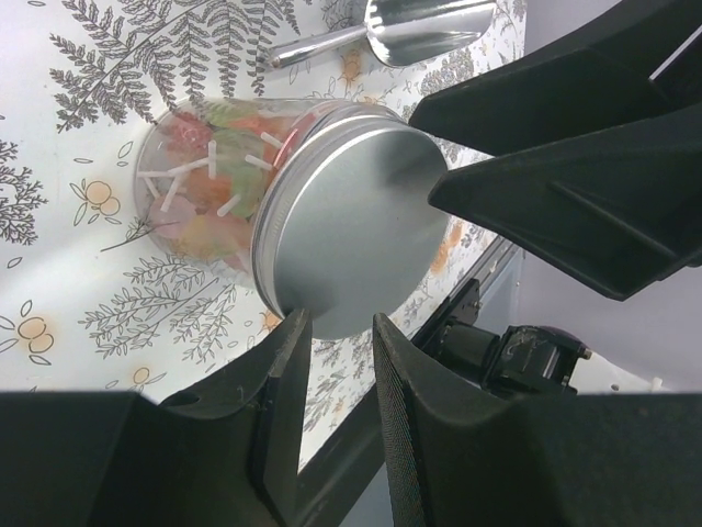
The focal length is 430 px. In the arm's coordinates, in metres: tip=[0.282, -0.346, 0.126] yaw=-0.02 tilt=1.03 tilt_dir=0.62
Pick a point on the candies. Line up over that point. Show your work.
Candies: pixel (219, 166)
Spot straight below the gripper: (167, 261)
Offset right in the picture ~ 0.000 m
Offset up in the picture ~ 0.048 m
Picture right, in the arm's axes = (cos(yaw), sin(yaw)) = (cos(-0.02), sin(-0.02)) = (1.000, -0.020)
Picture up, in the arm's axes = (-sin(yaw), cos(yaw)) = (0.020, 1.000)
Move = offset right * picture right + offset up * picture up = 0.000 * (1.000, -0.020) + 0.048 * (0.020, 1.000) = (0.001, 0.048) m
Target = tip + move = (0.282, -0.346) + (0.001, 0.048) = (0.283, -0.298) m
Length of the move = sqrt(0.001**2 + 0.048**2) = 0.048 m
Lined up to begin with (within 0.02 m)? 0.048 >= 0.02, so no
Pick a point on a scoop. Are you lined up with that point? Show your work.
Scoop: pixel (422, 27)
Spot straight below the gripper: (167, 261)
Offset right in the picture ~ 0.172 m
Offset up in the picture ~ 0.120 m
Picture right, in the arm's axes = (cos(yaw), sin(yaw)) = (cos(-0.02), sin(-0.02)) = (1.000, -0.020)
Picture up, in the arm's axes = (-sin(yaw), cos(yaw)) = (0.020, 1.000)
Move = offset right * picture right + offset up * picture up = 0.172 * (1.000, -0.020) + 0.120 * (0.020, 1.000) = (0.174, 0.117) m
Target = tip + move = (0.282, -0.346) + (0.174, 0.117) = (0.456, -0.229) m
Length of the move = sqrt(0.174**2 + 0.117**2) = 0.210 m
Lined up (within 0.02 m)? 0.210 >= 0.02, so no
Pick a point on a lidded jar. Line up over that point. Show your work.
Lidded jar: pixel (181, 226)
Spot straight below the gripper: (167, 261)
Offset right in the picture ~ -0.004 m
Offset up in the picture ~ 0.021 m
Picture right, in the arm's axes = (cos(yaw), sin(yaw)) = (cos(-0.02), sin(-0.02)) = (1.000, -0.020)
Picture up, in the arm's axes = (-sin(yaw), cos(yaw)) = (0.020, 1.000)
Move = offset right * picture right + offset up * picture up = -0.004 * (1.000, -0.020) + 0.021 * (0.020, 1.000) = (-0.004, 0.021) m
Target = tip + move = (0.282, -0.346) + (-0.004, 0.021) = (0.278, -0.325) m
Length of the move = sqrt((-0.004)**2 + 0.021**2) = 0.021 m
Lined up to begin with (within 0.02 m)? 0.021 >= 0.02, so no
